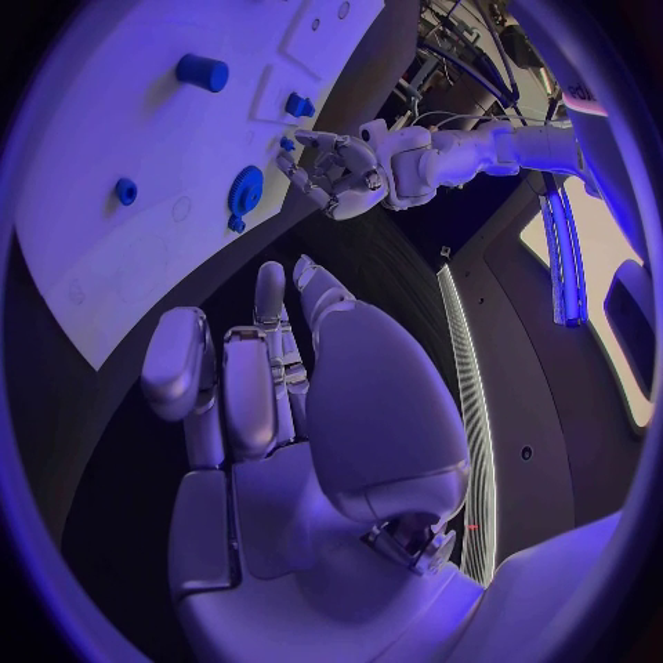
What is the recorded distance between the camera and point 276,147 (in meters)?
0.214

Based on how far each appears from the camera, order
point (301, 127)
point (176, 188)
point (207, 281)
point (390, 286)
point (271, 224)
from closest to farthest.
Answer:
point (176, 188) < point (301, 127) < point (207, 281) < point (271, 224) < point (390, 286)

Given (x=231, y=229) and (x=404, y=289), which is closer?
(x=231, y=229)

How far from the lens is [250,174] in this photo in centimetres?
19.3

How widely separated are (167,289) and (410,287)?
76.51 inches

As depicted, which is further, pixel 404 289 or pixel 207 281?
pixel 404 289

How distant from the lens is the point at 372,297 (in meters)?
1.180

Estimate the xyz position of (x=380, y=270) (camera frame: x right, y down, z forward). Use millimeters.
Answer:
(433, -396, 1443)

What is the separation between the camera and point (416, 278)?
2.072 metres

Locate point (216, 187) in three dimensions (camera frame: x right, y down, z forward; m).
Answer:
(-0.125, -0.130, 0.165)

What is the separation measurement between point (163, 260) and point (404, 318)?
146.0cm

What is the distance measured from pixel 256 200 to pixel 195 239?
0.314 feet

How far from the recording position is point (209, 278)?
0.276m

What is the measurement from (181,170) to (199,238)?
88 millimetres

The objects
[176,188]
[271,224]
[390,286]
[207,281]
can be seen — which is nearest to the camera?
[176,188]

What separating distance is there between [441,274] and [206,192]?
377.7cm

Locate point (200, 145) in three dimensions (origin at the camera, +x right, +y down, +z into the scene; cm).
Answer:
(-11.3, -13.3, 11.2)

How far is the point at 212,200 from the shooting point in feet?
0.565

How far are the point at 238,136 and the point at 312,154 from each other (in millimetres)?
244

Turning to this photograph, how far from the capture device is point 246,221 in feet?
0.906

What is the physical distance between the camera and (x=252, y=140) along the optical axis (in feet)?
0.539

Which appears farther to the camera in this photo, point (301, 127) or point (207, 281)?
point (207, 281)

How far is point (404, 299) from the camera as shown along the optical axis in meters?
1.540
